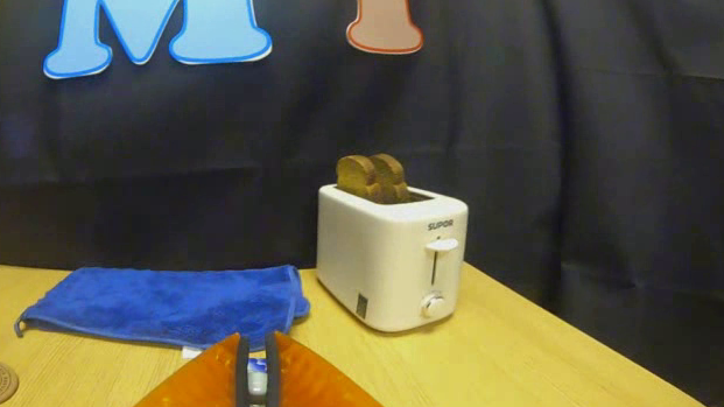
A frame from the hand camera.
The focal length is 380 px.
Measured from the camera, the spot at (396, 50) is 25 in away.
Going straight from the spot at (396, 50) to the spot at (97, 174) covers 23 in.
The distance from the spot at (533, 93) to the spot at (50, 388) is 33 in.
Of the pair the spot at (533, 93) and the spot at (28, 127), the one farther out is the spot at (533, 93).
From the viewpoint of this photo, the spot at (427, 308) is 16 in away.
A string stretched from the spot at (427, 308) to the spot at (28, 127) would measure 25 in.
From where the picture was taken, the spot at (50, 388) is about 9 in away.
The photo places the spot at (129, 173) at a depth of 19 in.
